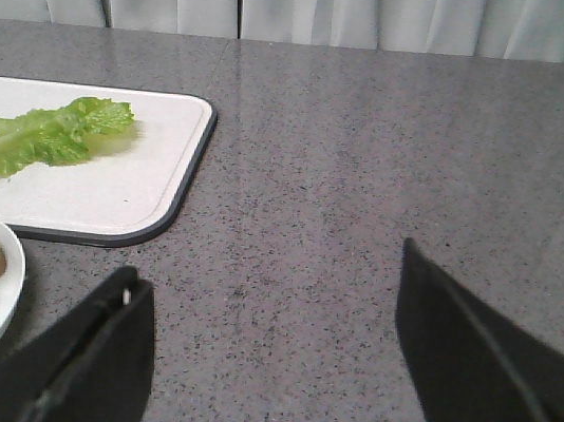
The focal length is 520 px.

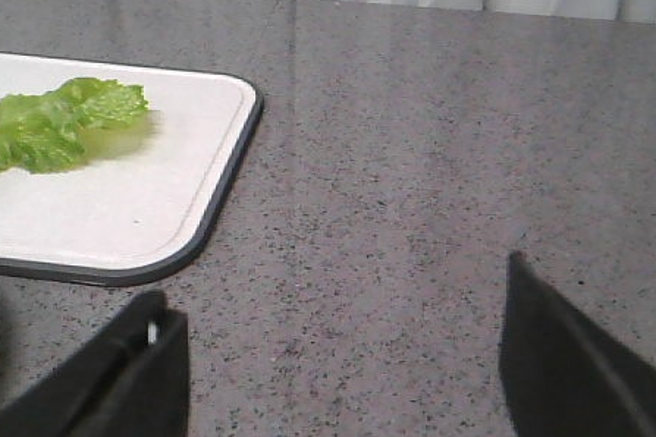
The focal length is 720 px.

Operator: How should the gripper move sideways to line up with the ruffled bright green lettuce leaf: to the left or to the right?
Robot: Left.
